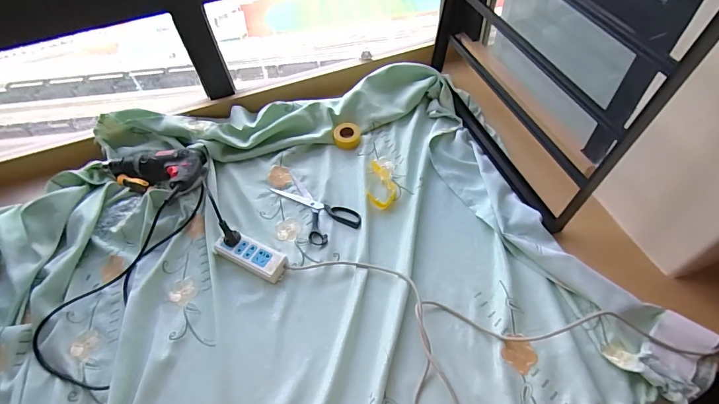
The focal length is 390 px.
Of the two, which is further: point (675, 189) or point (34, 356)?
point (34, 356)

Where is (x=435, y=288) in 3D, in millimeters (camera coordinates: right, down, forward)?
(149, 168, 753)

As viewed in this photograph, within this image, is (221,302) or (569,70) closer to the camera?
(221,302)

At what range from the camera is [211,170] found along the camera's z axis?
37.77 inches

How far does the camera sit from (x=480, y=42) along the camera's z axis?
1121 mm

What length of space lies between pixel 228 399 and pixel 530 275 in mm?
587

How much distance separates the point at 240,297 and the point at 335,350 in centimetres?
21.8

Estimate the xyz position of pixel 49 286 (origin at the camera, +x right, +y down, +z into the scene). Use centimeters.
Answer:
(-63.2, 17.3, 78.8)

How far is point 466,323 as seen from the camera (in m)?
0.706

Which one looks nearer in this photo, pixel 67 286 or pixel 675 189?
pixel 675 189

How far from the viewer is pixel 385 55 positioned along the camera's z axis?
43.47 inches

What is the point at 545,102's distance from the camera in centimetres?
104.3

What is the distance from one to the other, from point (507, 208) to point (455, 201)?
0.109m

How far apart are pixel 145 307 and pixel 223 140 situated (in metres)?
0.435

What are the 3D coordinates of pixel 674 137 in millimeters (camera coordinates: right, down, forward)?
(514, -105, 630)

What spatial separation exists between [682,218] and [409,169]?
20.31 inches

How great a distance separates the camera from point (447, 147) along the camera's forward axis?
94.0 cm

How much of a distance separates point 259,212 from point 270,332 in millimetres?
283

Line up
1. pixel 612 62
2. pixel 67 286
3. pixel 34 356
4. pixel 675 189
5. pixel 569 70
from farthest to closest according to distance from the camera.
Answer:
1. pixel 569 70
2. pixel 612 62
3. pixel 67 286
4. pixel 34 356
5. pixel 675 189

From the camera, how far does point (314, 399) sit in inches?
25.63

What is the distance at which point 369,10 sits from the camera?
112.9 centimetres

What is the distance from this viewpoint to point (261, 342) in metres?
0.706

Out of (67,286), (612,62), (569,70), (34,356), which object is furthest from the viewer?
(569,70)
